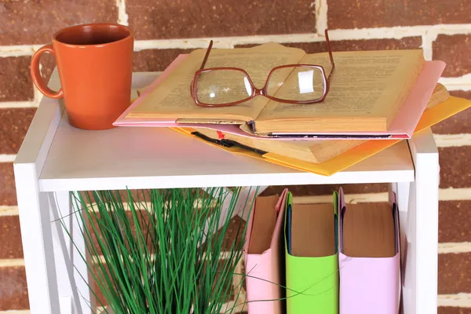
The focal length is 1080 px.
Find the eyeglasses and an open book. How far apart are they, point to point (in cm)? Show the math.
Eyeglasses: pixel (245, 88), depth ≈ 108.7 cm
Open book: pixel (342, 104), depth ≈ 103.4 cm
Difference in the image plane ≈ 9.5 cm
Depth difference = 108.7 − 103.4 = 5.3 cm
Distance = √(difference in the image plane² + depth difference²) = √(9.5² + 5.3²) = 10.9 cm
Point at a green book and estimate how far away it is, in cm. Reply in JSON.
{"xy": [312, 257], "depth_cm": 113.7}
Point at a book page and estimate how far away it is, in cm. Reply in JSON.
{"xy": [183, 76], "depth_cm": 114.7}
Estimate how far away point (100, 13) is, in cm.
130.0
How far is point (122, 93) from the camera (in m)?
1.120
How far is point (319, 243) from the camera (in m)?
1.169
